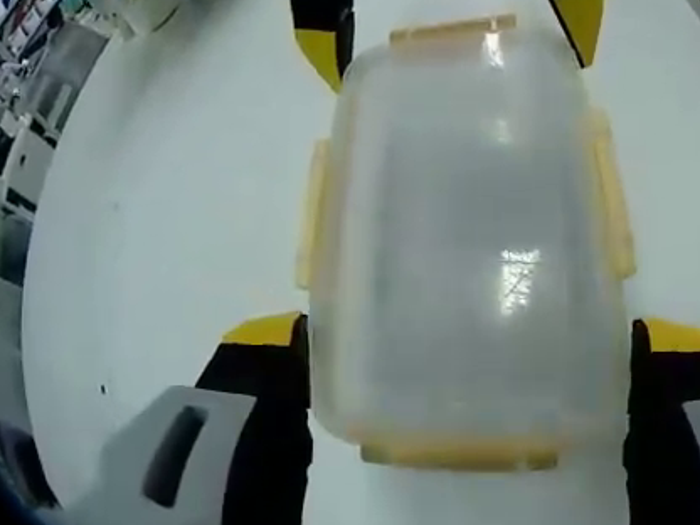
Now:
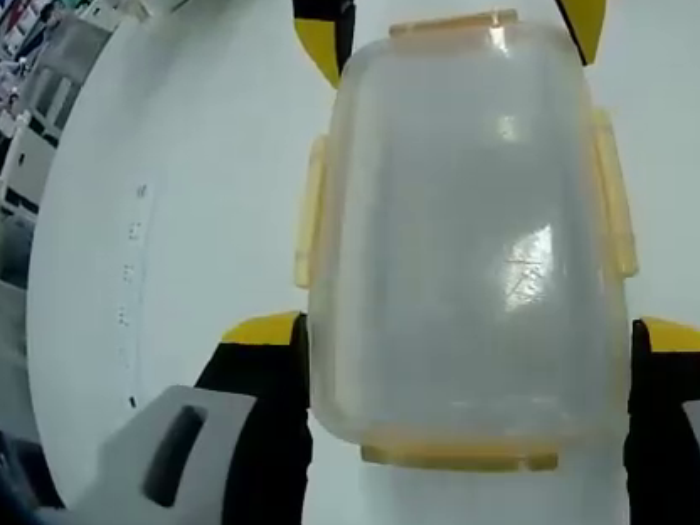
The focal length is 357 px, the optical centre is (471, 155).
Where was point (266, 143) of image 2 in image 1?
[208, 172]
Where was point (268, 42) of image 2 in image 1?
[221, 73]
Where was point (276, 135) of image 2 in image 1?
[216, 164]
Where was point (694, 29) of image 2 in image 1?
[623, 51]
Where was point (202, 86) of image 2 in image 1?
[168, 112]
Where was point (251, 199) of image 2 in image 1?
[194, 221]
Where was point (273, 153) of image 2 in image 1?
[212, 181]
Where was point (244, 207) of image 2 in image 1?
[189, 228]
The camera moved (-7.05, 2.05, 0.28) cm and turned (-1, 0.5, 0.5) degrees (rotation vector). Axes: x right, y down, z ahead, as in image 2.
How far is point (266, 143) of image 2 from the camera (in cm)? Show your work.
Match in image 1: (208, 172)
Lens distortion: too large to triangulate
Estimated depth ≈ 23.7 cm
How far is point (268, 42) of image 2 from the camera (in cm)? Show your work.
Match in image 1: (221, 73)
Lens distortion: too large to triangulate
Estimated depth ≈ 29.8 cm
